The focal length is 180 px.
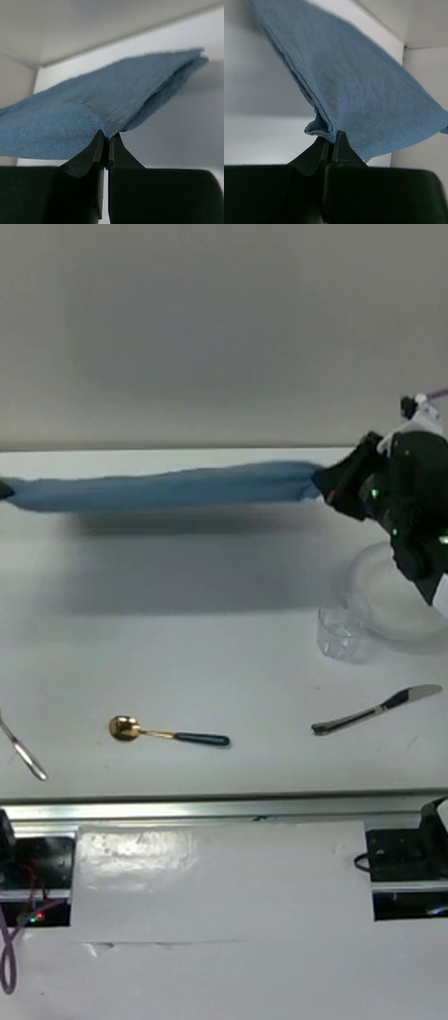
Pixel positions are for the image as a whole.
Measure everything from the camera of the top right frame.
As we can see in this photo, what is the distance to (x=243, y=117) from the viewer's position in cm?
36.2

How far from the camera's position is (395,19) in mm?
705

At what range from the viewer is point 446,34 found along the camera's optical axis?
751 mm

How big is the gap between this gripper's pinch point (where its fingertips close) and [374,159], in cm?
70.3

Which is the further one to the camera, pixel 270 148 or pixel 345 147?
pixel 270 148

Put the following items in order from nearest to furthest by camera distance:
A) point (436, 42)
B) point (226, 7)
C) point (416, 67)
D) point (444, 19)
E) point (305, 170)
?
point (305, 170) < point (226, 7) < point (444, 19) < point (436, 42) < point (416, 67)

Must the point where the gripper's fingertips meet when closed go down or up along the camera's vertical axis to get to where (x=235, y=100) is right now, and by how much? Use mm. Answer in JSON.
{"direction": "up", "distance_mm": 39}

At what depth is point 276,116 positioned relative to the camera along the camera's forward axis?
0.415 m

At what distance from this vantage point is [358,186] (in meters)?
0.031

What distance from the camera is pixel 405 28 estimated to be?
2.514 feet

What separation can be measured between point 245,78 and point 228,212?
369 mm

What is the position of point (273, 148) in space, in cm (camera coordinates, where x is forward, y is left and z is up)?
(42.2, 14.3, -8.4)

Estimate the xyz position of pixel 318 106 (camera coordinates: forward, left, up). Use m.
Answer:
(0.148, 0.014, 0.004)

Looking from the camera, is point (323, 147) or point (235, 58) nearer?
point (323, 147)

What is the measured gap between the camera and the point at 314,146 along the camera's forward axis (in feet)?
0.346

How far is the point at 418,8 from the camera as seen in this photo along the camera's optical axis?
601 mm

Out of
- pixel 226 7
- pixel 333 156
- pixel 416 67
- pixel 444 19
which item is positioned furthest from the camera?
pixel 416 67

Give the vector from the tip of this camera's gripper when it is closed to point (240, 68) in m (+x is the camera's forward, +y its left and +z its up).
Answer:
(0.195, 0.176, 0.099)

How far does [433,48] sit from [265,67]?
0.853 metres

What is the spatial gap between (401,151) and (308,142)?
66.2 centimetres

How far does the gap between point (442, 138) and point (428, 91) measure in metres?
0.240

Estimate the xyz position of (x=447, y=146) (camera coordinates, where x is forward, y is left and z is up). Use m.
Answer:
(0.844, -0.527, -0.164)

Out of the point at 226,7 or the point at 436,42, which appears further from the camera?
the point at 436,42

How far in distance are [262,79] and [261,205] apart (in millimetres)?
384

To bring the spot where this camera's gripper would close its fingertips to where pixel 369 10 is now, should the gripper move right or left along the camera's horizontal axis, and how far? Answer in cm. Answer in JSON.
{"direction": "right", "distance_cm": 11.8}

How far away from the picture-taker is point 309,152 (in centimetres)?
9.6

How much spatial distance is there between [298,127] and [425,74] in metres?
0.751
